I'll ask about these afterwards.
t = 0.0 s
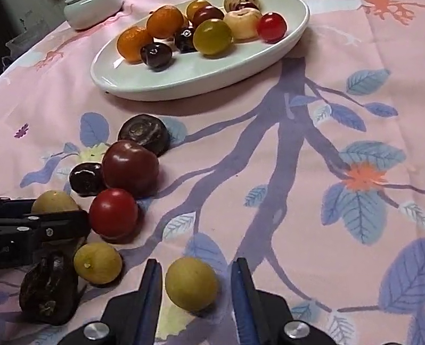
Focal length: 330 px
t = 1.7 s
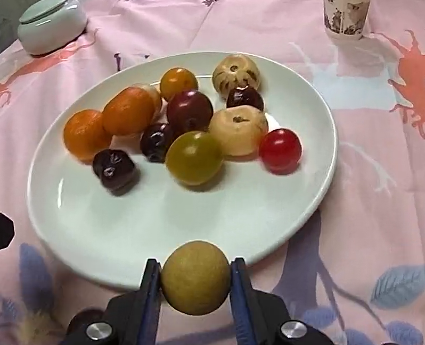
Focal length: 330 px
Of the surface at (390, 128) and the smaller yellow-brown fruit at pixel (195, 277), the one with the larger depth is the surface at (390, 128).
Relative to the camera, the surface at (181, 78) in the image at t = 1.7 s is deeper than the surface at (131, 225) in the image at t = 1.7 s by 2.3 inches.
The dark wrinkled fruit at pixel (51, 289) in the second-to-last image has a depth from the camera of 6.4 inches.
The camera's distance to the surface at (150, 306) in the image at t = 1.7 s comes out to 3.5 inches.
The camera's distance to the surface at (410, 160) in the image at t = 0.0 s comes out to 7.0 inches.
